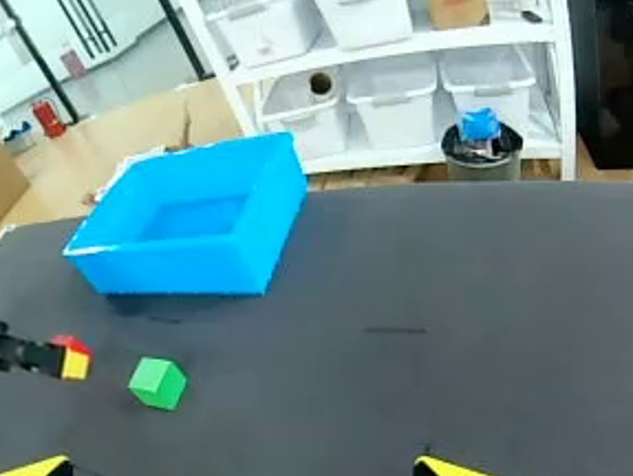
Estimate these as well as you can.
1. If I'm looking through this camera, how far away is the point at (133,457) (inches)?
Roughly 12.3in
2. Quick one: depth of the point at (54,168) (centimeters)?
Roughly 322.8cm
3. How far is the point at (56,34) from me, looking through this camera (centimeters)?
Roughly 348.0cm
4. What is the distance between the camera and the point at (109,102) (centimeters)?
Roughly 391.1cm
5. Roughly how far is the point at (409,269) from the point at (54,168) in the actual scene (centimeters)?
Roughly 359.3cm
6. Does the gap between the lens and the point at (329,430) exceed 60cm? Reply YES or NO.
NO
